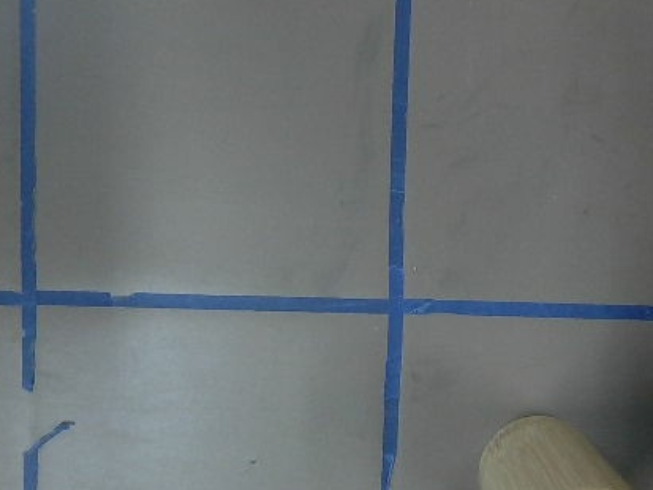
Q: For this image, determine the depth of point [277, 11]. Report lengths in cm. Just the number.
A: 48.3
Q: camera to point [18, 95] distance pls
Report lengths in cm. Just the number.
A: 49.9
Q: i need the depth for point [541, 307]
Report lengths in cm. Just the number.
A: 48.1
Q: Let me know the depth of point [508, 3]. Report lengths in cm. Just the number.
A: 47.1
